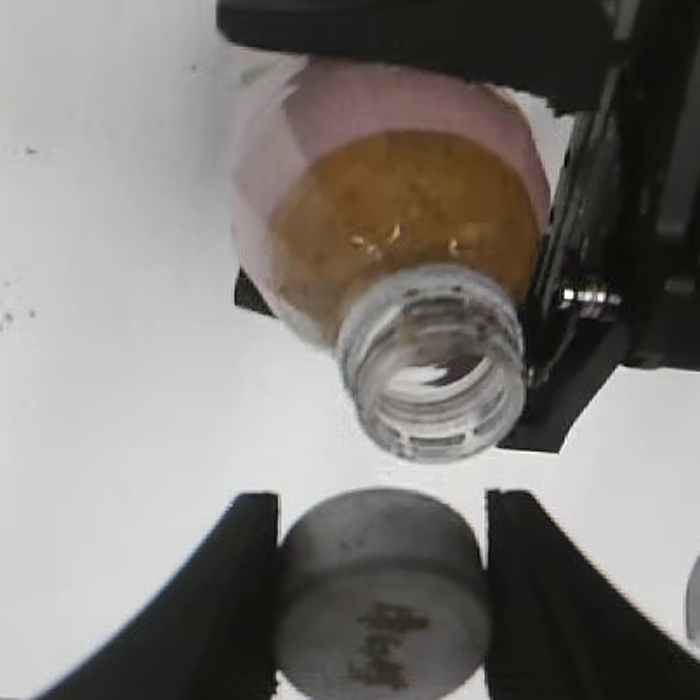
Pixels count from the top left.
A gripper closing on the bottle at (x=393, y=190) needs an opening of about 5.7 cm.
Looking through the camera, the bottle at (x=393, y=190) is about 14.2 cm away.
